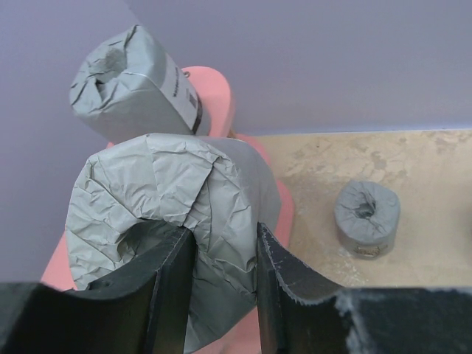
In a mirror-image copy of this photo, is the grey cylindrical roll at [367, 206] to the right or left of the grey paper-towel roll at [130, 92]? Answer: left
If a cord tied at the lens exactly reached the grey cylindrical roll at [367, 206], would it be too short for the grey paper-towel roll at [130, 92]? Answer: no
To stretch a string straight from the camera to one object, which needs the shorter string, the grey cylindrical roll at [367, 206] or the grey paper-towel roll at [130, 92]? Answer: the grey paper-towel roll
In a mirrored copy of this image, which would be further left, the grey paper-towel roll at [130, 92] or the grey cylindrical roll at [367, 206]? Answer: the grey cylindrical roll
